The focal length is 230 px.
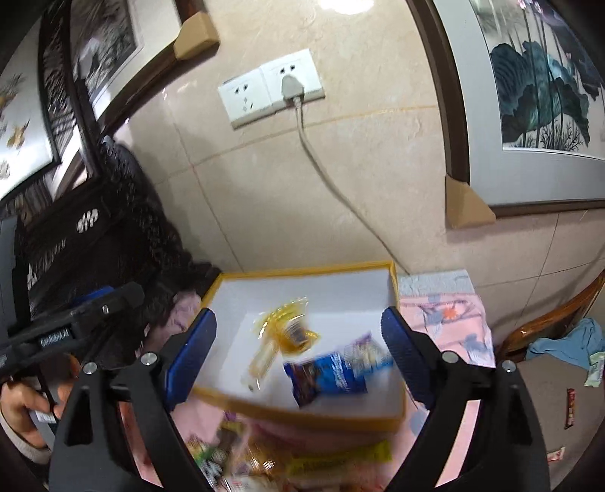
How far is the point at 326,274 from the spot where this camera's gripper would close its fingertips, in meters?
0.246

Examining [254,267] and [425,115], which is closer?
[425,115]

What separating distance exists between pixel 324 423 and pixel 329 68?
46.6cm

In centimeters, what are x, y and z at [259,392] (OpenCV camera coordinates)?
(-6.9, 24.2, 33.1)

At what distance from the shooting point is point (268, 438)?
248 mm

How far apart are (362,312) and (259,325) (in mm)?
210

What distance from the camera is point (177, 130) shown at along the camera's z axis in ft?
1.273

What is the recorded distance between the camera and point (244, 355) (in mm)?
405

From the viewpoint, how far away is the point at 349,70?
268mm

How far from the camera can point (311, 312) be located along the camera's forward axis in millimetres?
441

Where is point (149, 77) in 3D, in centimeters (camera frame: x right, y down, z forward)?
(-29.9, -33.7, 29.2)

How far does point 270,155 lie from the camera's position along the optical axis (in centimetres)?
38.4

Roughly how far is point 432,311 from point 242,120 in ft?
1.565

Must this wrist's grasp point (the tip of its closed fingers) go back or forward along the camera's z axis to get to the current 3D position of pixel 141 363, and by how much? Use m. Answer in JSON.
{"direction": "back", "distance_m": 0.068}

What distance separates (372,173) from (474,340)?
33.0cm

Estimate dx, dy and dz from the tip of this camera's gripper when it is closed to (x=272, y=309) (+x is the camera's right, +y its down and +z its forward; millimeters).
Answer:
(-58, 91, 335)

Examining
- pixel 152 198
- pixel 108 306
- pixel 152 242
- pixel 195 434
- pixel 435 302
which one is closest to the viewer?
pixel 108 306

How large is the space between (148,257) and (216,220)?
22.2 centimetres

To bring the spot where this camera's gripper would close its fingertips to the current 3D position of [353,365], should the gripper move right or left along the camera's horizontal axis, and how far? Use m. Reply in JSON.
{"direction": "right", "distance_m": 0.077}

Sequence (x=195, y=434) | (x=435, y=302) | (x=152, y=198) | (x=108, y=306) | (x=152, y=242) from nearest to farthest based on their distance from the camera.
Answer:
(x=108, y=306), (x=195, y=434), (x=435, y=302), (x=152, y=198), (x=152, y=242)

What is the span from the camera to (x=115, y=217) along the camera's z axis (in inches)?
16.89

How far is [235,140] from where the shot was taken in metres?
0.380

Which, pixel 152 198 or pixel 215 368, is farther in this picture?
pixel 152 198

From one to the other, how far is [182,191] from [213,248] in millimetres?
164

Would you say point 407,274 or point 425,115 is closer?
point 425,115

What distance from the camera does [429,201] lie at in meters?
0.359

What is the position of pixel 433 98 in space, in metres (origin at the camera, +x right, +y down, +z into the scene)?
(0.203, -0.226, 0.257)
